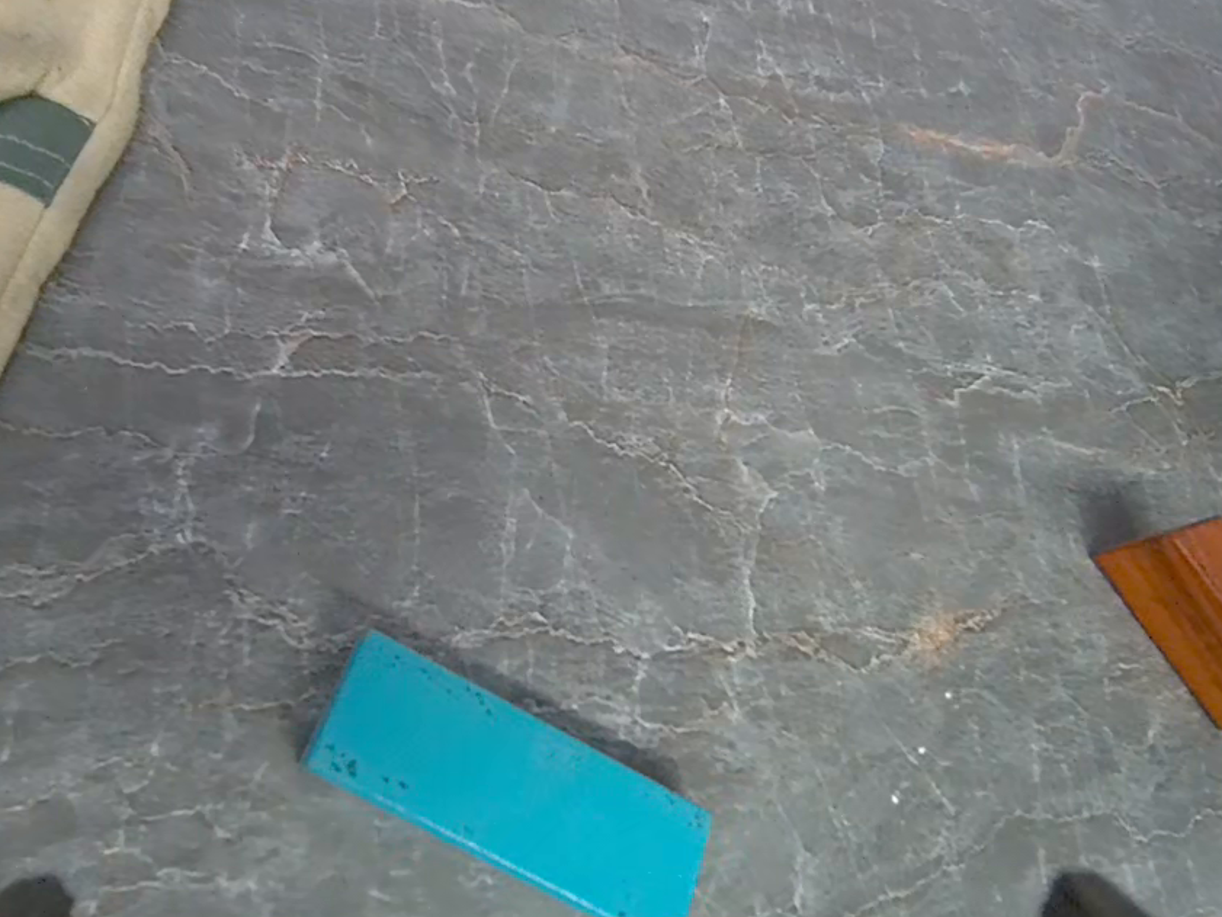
I'd like the distance from the camera to the teal bar located at (422, 743). (in meters)

0.210 metres

How much length does the teal bar located at (422, 743) have? (in meters)

0.090 metres

